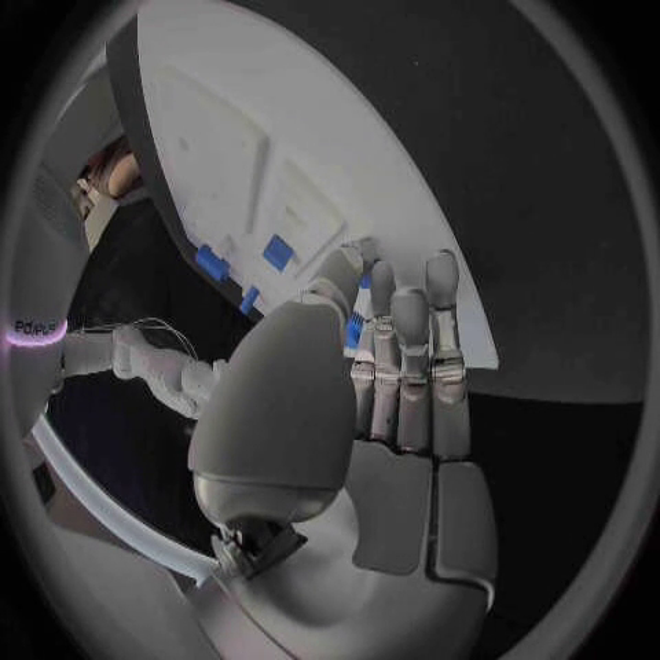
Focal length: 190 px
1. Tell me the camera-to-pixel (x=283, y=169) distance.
3.8 in
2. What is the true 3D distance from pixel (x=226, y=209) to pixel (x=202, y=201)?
1.6 in
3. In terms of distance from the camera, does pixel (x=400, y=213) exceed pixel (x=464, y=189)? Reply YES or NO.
YES
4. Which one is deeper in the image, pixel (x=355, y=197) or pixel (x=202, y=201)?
Pixel (x=202, y=201)
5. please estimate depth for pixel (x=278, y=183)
4.1 in
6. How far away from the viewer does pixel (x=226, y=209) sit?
6.1 in
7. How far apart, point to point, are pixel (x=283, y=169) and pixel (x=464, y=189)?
3.9 in
